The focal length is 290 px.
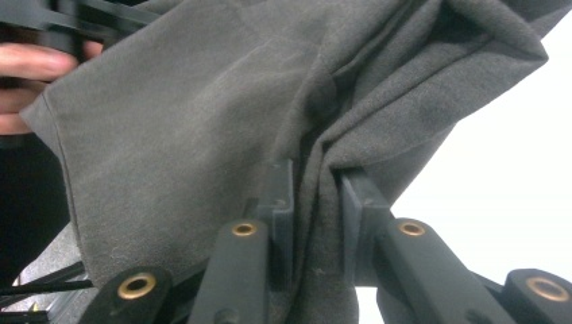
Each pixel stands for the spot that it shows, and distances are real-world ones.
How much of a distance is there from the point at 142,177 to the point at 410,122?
0.113 m

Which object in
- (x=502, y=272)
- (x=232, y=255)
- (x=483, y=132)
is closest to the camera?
(x=232, y=255)

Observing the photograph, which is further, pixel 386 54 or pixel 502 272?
pixel 502 272

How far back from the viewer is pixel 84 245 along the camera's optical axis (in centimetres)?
11.5

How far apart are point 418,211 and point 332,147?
147mm

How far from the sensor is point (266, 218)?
7.7cm

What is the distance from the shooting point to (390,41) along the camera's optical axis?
9.4 cm

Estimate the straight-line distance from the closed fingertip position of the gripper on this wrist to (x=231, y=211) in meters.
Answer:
0.037

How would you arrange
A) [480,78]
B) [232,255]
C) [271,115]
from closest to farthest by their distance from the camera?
[232,255]
[480,78]
[271,115]

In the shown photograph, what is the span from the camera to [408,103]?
9.2 cm

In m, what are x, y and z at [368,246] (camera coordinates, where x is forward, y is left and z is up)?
(0.078, -0.022, -0.022)

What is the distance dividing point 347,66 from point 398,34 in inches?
0.72

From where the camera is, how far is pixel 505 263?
7.01 inches

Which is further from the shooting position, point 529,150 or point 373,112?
point 529,150

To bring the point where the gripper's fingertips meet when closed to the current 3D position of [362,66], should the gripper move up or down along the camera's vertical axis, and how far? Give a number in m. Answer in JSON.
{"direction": "up", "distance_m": 0.041}

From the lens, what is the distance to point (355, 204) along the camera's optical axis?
0.258ft

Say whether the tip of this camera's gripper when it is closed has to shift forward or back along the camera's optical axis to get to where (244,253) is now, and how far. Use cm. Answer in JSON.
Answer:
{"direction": "back", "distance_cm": 5.0}

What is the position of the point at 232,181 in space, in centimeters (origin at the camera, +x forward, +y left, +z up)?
(12.7, 2.3, -0.8)

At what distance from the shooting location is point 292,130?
4.30 inches

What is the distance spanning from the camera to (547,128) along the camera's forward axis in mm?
198

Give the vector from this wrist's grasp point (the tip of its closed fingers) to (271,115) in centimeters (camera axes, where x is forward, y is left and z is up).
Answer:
(1.6, 1.5, 2.9)

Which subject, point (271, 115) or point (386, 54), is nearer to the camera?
point (386, 54)

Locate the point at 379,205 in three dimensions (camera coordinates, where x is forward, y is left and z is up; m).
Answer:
(0.075, -0.024, -0.011)

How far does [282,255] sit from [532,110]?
22.7 centimetres

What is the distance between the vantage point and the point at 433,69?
90mm

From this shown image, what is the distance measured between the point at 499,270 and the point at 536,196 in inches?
2.11

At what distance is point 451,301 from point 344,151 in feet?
0.169
